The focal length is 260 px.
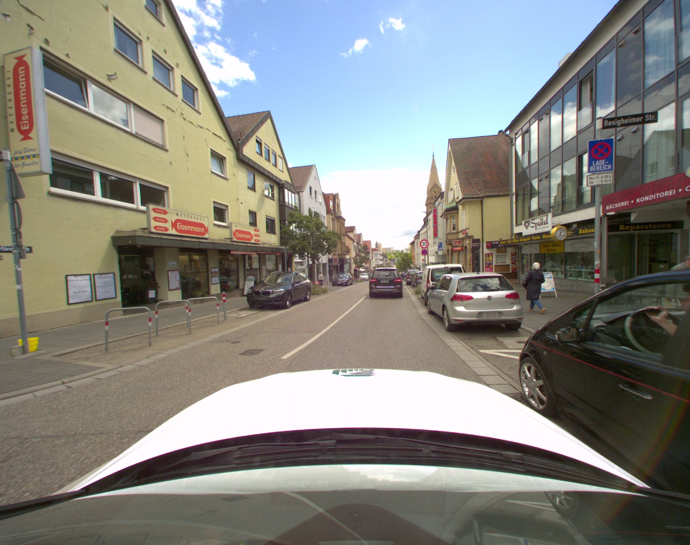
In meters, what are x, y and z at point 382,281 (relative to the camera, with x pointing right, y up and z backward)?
(1.77, -0.54, -13.97)

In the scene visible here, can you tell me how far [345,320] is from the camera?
8.20 meters

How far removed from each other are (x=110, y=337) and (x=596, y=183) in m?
11.4

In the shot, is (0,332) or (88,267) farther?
(88,267)

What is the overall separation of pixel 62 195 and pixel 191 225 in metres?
3.97

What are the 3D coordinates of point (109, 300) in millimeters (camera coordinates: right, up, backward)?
(-8213, -982, -8801)

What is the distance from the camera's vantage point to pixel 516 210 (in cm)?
1877

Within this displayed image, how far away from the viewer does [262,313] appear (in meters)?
10.4

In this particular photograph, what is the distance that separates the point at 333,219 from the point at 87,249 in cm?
3453

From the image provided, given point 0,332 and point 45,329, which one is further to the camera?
point 45,329

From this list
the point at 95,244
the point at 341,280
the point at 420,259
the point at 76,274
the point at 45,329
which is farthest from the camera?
the point at 420,259

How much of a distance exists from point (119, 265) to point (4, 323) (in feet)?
10.3

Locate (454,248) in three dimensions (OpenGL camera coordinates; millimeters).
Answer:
(9705, 2002, -23898)

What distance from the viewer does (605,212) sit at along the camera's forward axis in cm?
1006

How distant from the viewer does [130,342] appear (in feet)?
19.8

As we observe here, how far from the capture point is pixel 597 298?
2.15 meters

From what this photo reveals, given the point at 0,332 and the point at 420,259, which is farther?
the point at 420,259

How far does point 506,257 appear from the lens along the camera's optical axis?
21856 millimetres

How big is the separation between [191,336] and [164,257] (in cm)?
619

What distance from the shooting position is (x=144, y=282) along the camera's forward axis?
10799mm

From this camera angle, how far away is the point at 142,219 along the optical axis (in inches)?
398

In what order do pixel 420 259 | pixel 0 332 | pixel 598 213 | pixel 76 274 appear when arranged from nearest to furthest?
1. pixel 0 332
2. pixel 76 274
3. pixel 598 213
4. pixel 420 259

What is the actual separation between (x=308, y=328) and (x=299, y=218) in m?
12.0
